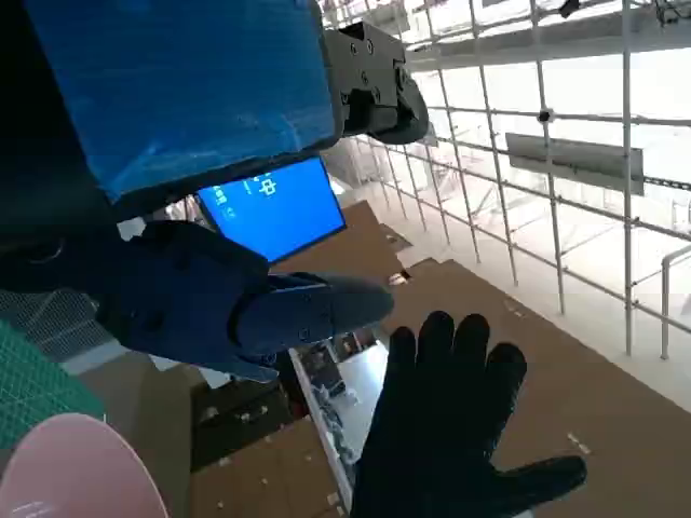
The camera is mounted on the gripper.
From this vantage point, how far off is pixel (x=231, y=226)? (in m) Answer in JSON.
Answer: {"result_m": 1.08}
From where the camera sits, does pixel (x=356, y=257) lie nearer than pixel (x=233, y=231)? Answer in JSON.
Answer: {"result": false}
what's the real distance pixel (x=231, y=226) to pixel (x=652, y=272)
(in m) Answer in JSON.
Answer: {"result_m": 2.65}
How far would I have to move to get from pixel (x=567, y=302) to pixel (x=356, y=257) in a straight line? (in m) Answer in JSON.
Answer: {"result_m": 1.64}
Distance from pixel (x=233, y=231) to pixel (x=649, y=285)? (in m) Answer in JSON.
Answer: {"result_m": 2.68}
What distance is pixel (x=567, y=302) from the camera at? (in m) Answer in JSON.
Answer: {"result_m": 3.14}
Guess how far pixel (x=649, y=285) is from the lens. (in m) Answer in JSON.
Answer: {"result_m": 2.61}
